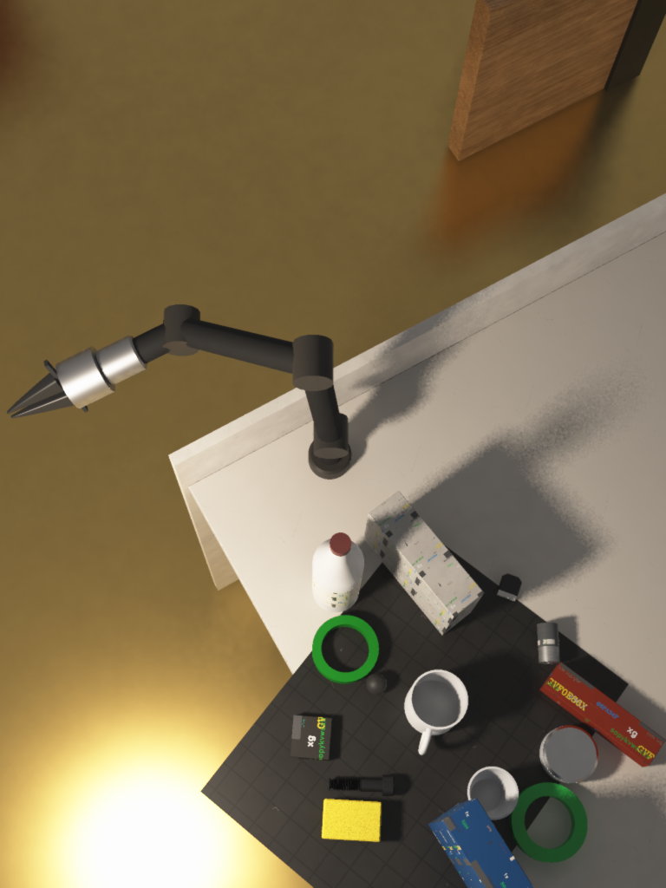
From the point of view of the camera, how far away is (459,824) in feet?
5.169

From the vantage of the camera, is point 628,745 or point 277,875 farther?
point 277,875

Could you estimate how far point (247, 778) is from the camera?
178.8cm

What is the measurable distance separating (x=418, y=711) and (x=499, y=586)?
0.239 m

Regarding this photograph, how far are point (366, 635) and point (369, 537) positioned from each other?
0.155m

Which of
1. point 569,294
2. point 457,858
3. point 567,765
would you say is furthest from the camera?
point 569,294

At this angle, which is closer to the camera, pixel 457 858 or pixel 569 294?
pixel 457 858

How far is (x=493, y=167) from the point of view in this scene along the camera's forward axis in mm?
3087

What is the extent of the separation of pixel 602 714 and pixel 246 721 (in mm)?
1036

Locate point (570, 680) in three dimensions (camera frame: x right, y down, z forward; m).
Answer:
(0.367, 0.366, 1.806)

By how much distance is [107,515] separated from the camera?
275.5 centimetres

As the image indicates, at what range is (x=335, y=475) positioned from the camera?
1.928 m

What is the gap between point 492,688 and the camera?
183.9 cm

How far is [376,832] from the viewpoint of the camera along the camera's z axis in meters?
1.729

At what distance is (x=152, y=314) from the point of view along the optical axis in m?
2.928

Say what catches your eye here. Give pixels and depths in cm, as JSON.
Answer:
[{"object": "mug", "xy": [435, 704], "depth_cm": 182.6}, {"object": "box", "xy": [421, 563], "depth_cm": 174.5}]

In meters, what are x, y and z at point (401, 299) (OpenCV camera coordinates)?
(0.172, -0.365, 2.955)

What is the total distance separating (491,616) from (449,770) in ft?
0.824
